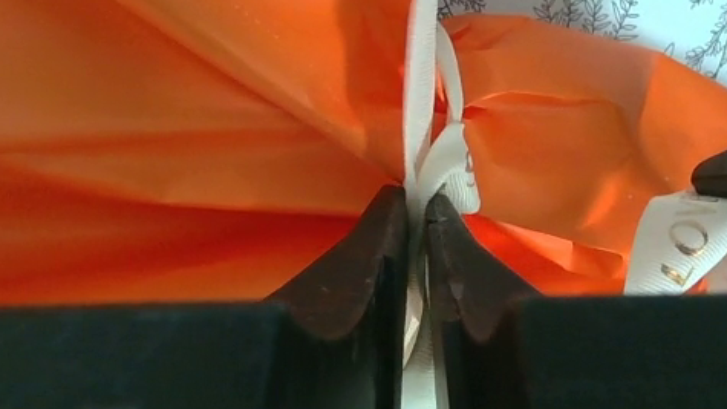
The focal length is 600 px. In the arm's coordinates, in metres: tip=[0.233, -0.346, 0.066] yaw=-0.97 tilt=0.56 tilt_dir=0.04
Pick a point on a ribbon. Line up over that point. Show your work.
Ribbon: pixel (429, 19)
Spot straight below the gripper: (415, 202)
Gap right in the image ≈ 0.005 m
Gap up in the image ≈ 0.044 m
Image right, in the arm's axes = (cos(yaw), sin(yaw)) = (cos(-0.97), sin(-0.97)) = (0.565, -0.825)
Image up, in the arm's axes = (-sin(yaw), cos(yaw)) = (0.825, 0.565)
Move = gap right × image right + gap up × image up = 0.005 × (0.565, -0.825) + 0.044 × (0.825, 0.565) = (0.039, 0.021) m
Target = tip + move = (0.233, -0.346) + (0.039, 0.021) = (0.272, -0.325) m
Distance to move = √(0.039² + 0.021²) = 0.044 m
Lined up to begin with (within 0.02 m)? 0.044 ≥ 0.02, so no
